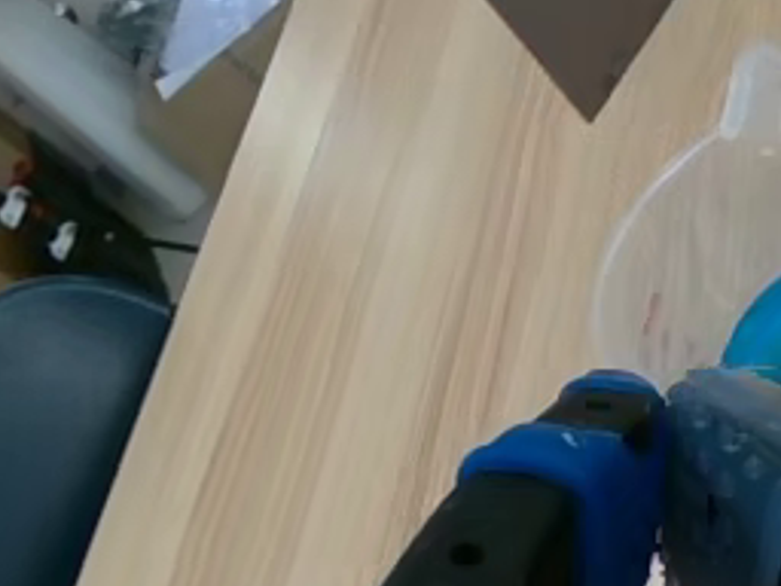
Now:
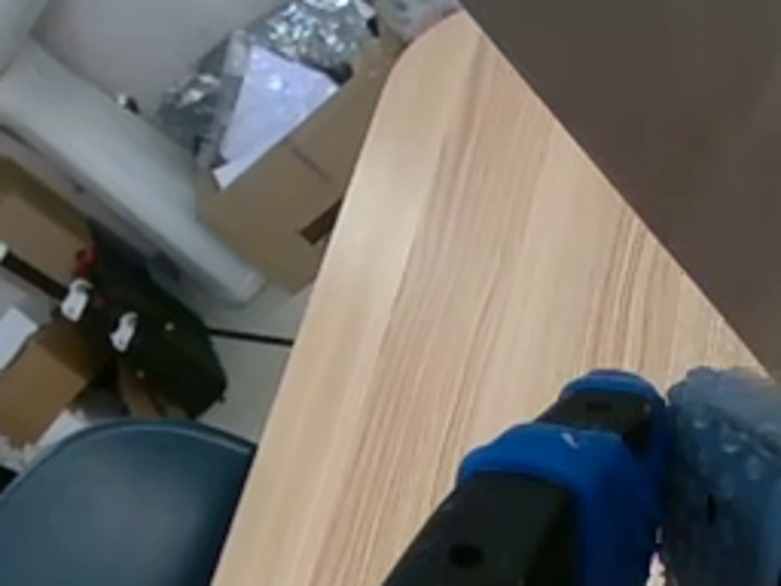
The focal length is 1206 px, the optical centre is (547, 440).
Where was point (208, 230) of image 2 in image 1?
[150, 143]
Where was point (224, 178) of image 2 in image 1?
[165, 90]
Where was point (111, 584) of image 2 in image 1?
[35, 434]
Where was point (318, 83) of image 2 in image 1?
out of view
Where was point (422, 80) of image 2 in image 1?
out of view
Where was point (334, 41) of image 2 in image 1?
out of view
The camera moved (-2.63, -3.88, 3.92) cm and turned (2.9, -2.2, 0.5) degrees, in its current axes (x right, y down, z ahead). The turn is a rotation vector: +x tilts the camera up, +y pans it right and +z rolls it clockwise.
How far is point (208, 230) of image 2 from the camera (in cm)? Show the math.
Same point in image 1: (150, 143)
Lens distortion: small
Without the rotation = (150, 143) rotated by (-2.9, 2.2, -0.5) degrees = (202, 213)
Shift in y = 213 - 230 = -17 px
Pixels from centre = 213 - 440 = -227 px
Depth = (focal length * move down - pixels from centre * move ahead) / shift = (1206 * (-3.88) - (-227) * 3.92) / (-17) = (-4679.28 - (-889.84)) / (-17) = -3789.44 / (-17) = 222.9 cm
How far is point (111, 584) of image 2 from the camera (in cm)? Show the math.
Same point in image 1: (35, 434)
Lens distortion: small
Without the rotation = (35, 434) rotated by (-2.9, 2.2, -0.5) degrees = (89, 499)
Shift in y = 499 - 584 = -85 px
Pixels from centre = 499 - 440 = 59 px
Depth = (focal length * move down - pixels from centre * move ahead) / shift = (1206 * (-3.88) - 59 * 3.92) / (-85) = (-4679.28 - 231.28) / (-85) = -4910.56 / (-85) = 57.8 cm
